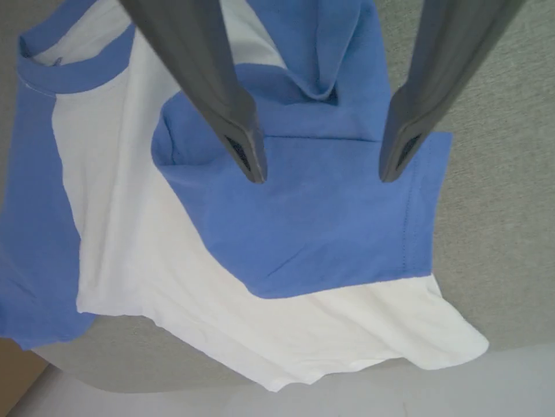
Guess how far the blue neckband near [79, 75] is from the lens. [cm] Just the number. 18
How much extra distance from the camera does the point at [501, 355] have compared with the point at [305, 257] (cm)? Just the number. 18
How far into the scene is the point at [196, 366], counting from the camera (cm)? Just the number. 34
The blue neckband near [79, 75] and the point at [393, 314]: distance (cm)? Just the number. 28
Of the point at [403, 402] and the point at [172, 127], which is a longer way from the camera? point at [403, 402]
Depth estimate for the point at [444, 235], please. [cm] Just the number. 19
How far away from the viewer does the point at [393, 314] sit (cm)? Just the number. 23
